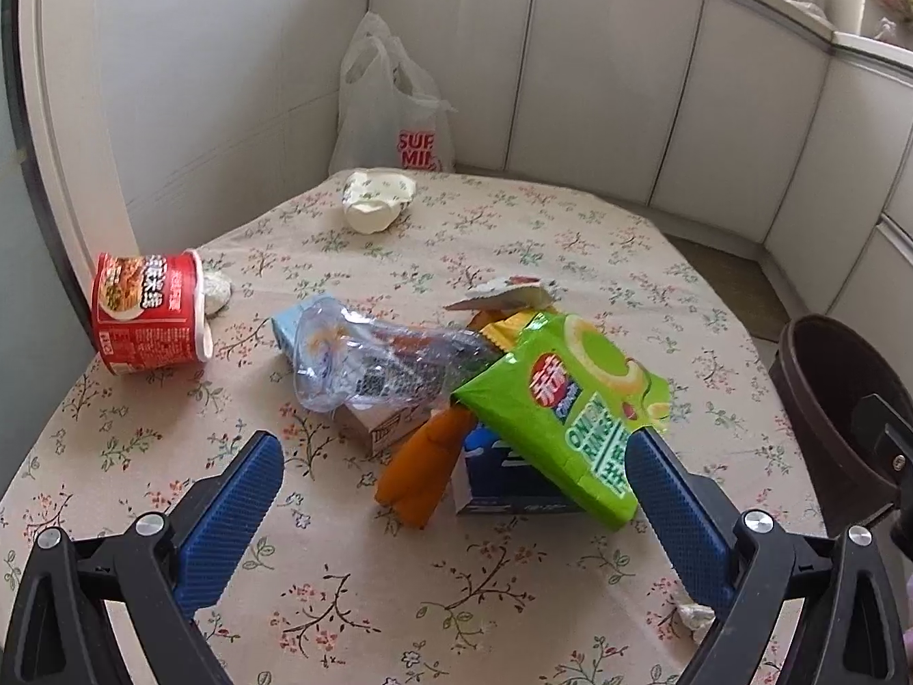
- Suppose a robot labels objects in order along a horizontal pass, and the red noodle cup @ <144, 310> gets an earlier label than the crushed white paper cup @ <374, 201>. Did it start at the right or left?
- Left.
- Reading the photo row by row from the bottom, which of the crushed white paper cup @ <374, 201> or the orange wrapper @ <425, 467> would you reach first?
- The orange wrapper.
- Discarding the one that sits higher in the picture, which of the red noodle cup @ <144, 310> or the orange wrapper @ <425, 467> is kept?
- The orange wrapper.
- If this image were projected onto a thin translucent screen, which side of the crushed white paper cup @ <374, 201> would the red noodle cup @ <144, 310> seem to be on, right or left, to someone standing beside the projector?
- Left.
